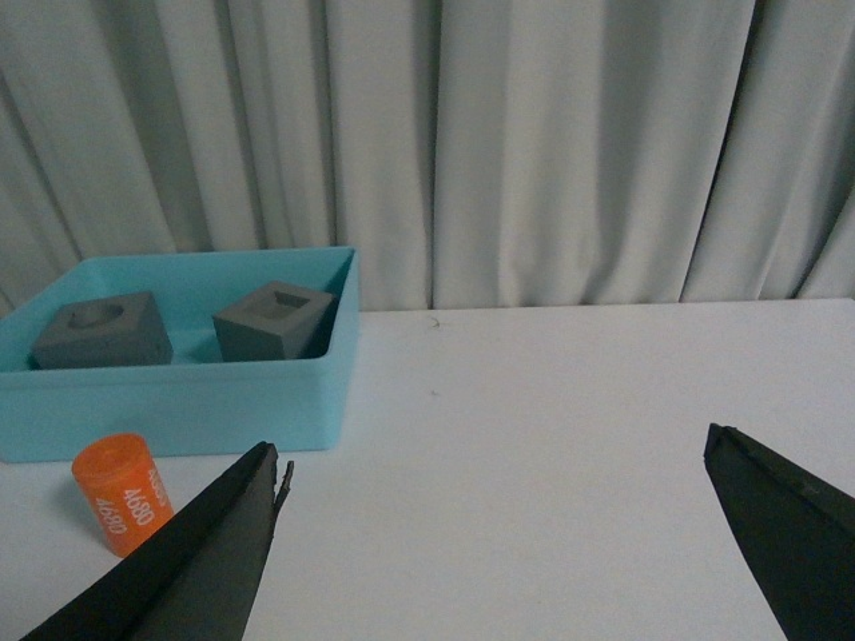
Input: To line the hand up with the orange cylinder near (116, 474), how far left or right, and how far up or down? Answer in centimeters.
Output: Left 21.5 cm / down 18.9 cm
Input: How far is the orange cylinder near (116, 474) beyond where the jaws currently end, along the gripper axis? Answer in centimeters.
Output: 17.6 cm
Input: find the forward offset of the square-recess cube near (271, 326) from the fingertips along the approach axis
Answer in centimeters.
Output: 35.5 cm
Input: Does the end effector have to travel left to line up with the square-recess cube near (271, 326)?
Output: Yes
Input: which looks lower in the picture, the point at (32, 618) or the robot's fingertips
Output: The point at (32, 618)
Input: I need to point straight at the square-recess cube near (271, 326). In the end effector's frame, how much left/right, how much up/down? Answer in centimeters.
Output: Left 15.7 cm / down 18.0 cm
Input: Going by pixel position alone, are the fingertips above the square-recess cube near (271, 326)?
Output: No
